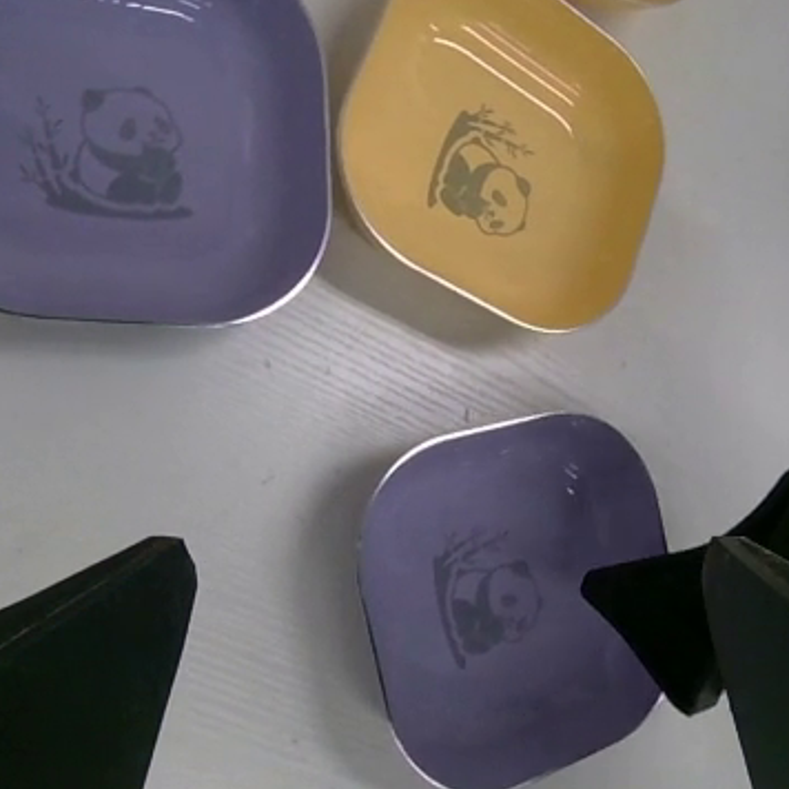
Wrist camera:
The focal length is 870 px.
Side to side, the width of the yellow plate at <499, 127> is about 13.7 centimetres.
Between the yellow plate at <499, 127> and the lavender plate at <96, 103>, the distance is 16.6 centimetres.
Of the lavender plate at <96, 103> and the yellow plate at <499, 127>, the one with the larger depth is the yellow plate.
